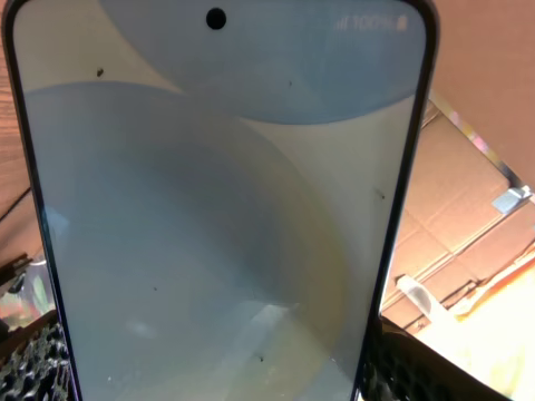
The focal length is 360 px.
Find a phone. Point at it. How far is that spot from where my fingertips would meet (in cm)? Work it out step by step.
Where the fingertips would meet: at (219, 329), depth ≈ 9.5 cm
Phone: at (220, 115), depth ≈ 6.6 cm
Ahead = object depth - fingertip depth = 6.6 - 9.5 = -2.9 cm
Right of the fingertips ≈ 0.0 cm
Down from the fingertips ≈ -4.9 cm
Straight-line distance = √(ahead² + right² + down²) = √((-2.9)² + 0.0² + (-4.9)²) = 5.7 cm
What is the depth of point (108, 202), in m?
0.073
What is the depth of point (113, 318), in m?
0.083
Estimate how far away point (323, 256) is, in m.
0.076
